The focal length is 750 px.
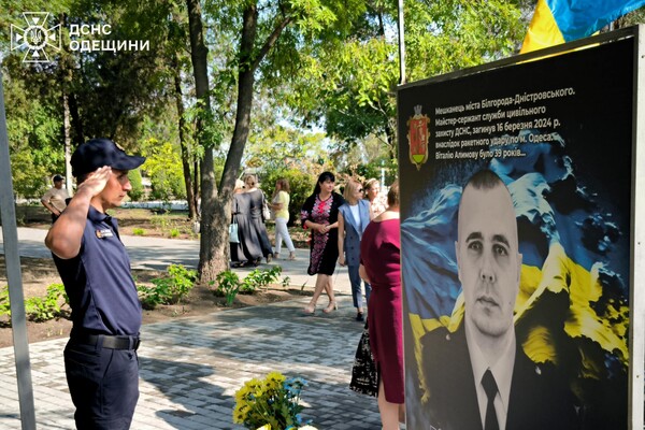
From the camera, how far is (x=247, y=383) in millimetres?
5191

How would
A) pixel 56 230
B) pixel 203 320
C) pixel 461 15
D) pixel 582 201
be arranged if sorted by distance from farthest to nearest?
pixel 461 15, pixel 203 320, pixel 56 230, pixel 582 201

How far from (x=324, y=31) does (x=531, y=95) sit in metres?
9.15

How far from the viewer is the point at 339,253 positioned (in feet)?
30.9

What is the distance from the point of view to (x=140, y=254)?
18125mm

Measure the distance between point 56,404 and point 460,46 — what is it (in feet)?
31.4

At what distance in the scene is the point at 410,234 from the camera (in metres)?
3.83

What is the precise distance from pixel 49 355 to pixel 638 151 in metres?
6.95

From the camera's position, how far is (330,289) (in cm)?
1015

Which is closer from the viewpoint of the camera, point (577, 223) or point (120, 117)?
point (577, 223)

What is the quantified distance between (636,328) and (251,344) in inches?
251

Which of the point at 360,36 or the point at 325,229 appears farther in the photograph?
the point at 360,36

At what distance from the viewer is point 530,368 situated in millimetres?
2898

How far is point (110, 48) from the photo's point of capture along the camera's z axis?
24922 millimetres

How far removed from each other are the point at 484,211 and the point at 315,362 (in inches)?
185

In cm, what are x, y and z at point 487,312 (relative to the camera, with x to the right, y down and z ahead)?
(69, 41, 316)

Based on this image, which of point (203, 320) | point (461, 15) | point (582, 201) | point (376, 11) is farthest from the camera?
point (376, 11)

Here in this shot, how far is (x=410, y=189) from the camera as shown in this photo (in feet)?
12.4

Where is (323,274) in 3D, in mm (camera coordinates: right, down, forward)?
(7, 786, 9898)

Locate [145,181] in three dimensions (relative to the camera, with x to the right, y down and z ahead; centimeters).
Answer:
(-1607, -308, 6831)

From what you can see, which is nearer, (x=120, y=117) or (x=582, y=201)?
(x=582, y=201)

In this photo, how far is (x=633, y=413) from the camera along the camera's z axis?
245cm

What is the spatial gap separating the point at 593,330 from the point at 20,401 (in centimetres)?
256
